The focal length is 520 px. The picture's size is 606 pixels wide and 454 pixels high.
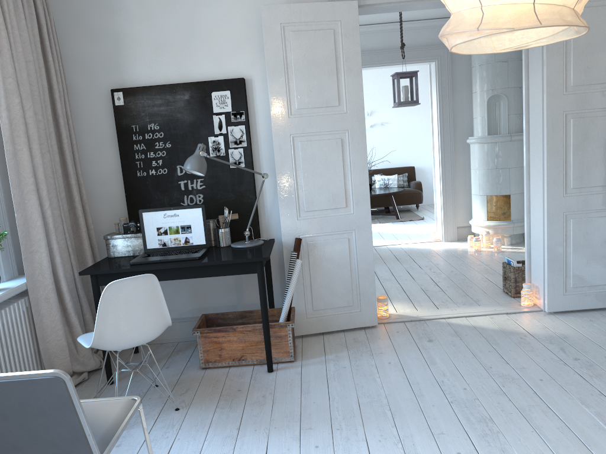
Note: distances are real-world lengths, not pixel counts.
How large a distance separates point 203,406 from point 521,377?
1.81 meters

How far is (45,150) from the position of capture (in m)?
3.27

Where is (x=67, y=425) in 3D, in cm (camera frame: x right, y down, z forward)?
(-74, 59, 164)

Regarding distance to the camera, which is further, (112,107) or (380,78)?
(380,78)

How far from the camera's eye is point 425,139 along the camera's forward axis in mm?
10699

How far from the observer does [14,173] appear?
2.97m

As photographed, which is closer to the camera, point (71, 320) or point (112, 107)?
point (71, 320)

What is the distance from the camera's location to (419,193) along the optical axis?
32.7 ft

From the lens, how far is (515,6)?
3.58 ft

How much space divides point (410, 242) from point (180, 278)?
4434mm

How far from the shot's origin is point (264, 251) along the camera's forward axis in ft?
11.0

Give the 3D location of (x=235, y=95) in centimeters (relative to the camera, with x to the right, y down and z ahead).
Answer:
(-48, -100, 371)

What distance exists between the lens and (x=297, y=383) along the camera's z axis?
3.15 meters

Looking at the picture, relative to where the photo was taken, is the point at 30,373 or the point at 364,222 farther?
the point at 364,222

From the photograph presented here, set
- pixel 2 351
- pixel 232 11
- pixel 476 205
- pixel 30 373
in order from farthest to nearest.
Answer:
pixel 476 205 > pixel 232 11 > pixel 2 351 > pixel 30 373

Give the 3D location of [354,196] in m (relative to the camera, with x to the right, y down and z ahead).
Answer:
(0.37, -0.29, 3.79)

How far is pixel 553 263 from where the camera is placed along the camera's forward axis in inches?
153

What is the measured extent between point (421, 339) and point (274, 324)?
106 cm

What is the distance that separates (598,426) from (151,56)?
11.5 feet

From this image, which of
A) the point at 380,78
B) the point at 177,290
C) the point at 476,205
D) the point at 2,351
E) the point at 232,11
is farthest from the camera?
the point at 380,78

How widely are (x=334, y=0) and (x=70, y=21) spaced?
186 centimetres

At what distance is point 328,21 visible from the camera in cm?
358

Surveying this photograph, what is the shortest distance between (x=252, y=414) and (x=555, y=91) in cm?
296
